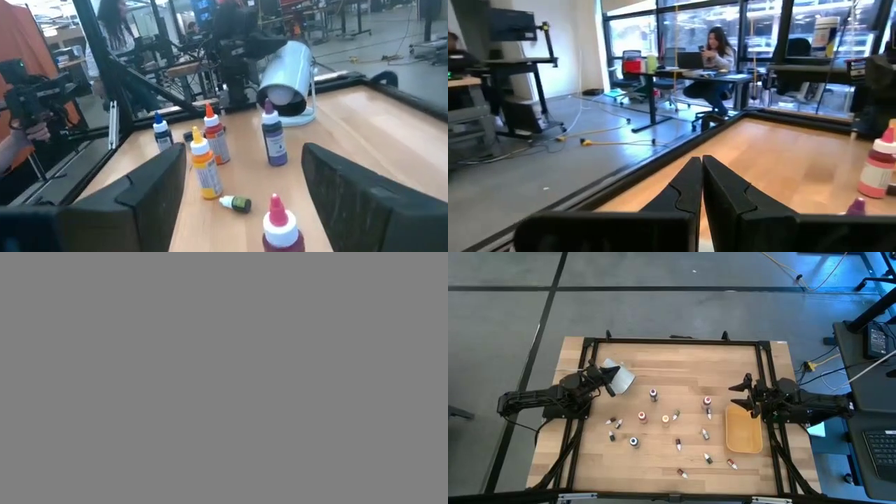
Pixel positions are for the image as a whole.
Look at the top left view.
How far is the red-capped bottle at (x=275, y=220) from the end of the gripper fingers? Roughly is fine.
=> 114 mm
